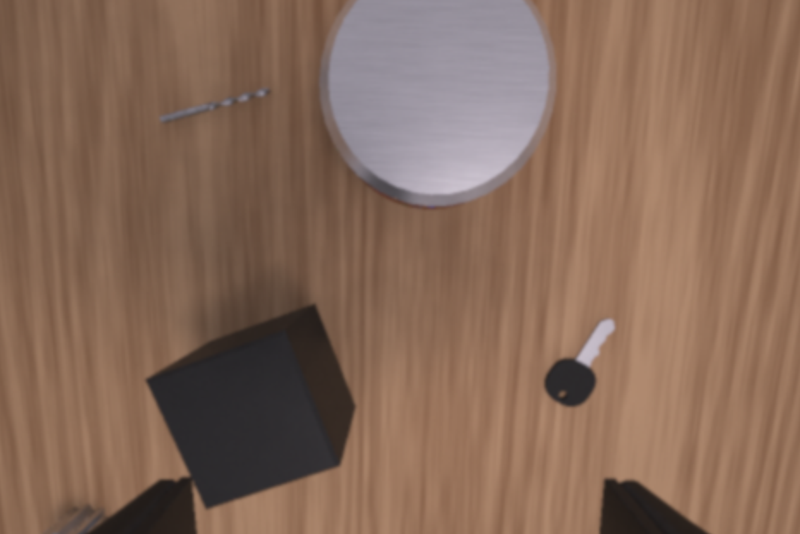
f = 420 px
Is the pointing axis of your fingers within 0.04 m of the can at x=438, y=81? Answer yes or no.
No.

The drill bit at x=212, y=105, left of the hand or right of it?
left

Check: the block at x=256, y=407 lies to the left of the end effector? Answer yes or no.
Yes.

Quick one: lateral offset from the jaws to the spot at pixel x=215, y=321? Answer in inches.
3.4 to the left

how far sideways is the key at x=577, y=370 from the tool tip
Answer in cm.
8.4 to the right

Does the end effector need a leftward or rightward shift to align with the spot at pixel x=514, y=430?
right

